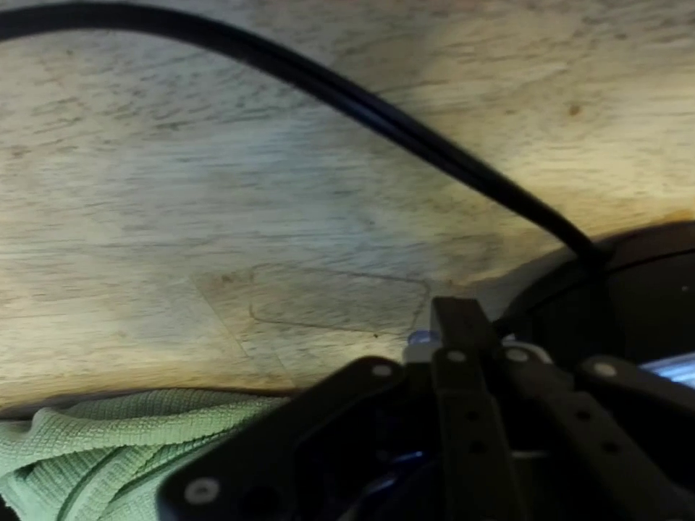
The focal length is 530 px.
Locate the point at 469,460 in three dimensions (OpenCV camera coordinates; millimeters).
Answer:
(19, 32, 84)

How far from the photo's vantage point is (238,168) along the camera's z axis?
0.166 metres

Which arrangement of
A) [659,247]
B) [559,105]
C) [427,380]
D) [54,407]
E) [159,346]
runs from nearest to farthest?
1. [427,380]
2. [559,105]
3. [659,247]
4. [159,346]
5. [54,407]

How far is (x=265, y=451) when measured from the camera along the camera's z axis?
9.4 cm

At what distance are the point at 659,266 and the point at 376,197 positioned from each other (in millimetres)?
94

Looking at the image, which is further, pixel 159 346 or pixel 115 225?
pixel 159 346

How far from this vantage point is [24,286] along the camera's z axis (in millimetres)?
215

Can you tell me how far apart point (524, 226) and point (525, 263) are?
21 mm

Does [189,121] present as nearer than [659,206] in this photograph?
Yes

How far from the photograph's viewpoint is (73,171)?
16.8 cm

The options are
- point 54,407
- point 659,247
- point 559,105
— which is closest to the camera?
point 559,105

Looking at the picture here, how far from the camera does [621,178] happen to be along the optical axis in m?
0.167

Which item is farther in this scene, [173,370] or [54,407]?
[54,407]

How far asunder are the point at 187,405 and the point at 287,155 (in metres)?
0.165

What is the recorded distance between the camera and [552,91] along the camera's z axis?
143 millimetres

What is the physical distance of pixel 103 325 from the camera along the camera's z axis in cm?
23.6

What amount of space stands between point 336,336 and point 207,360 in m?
0.067

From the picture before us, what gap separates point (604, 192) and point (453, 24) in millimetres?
80

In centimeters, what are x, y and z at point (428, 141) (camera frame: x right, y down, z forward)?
(2.3, -3.4, 15.2)

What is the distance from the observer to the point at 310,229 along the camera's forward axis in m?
0.187

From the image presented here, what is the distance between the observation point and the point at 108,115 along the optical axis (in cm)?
15.2

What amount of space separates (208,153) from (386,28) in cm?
6.5

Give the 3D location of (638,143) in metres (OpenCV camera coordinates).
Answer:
(0.086, -0.035, 0.156)
